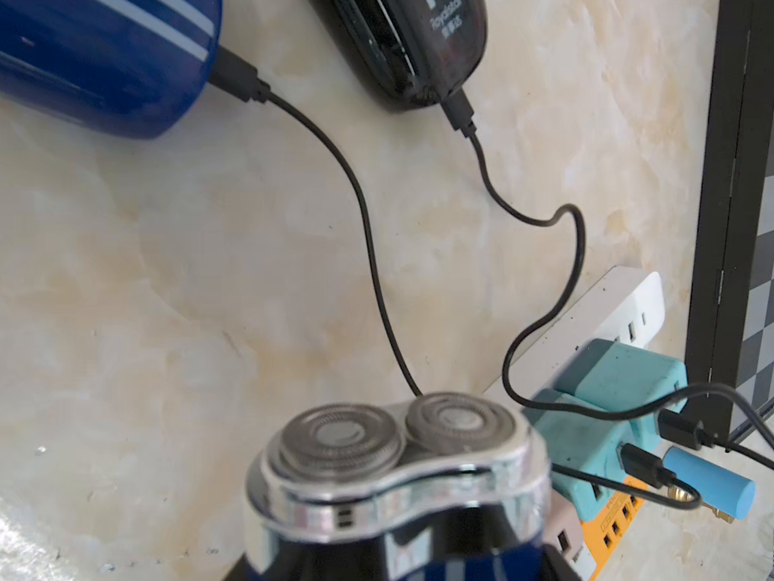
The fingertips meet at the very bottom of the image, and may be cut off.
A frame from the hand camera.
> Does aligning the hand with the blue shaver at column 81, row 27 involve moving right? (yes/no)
No.
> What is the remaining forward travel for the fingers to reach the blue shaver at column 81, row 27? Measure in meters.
0.05
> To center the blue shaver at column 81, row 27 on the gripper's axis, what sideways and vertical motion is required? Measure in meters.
0.07 left, then 0.10 up
